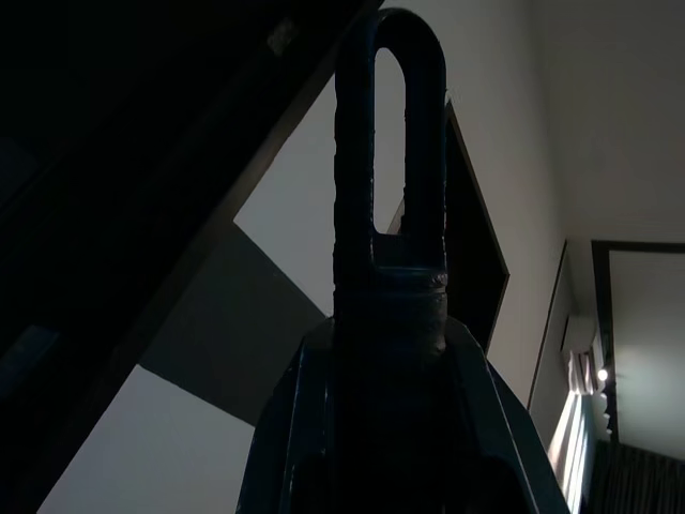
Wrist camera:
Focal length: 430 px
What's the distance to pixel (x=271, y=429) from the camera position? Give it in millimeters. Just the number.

69

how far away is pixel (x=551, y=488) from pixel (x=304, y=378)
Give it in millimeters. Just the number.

41

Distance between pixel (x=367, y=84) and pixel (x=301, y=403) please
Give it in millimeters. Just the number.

54

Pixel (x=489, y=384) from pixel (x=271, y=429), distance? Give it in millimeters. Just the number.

38

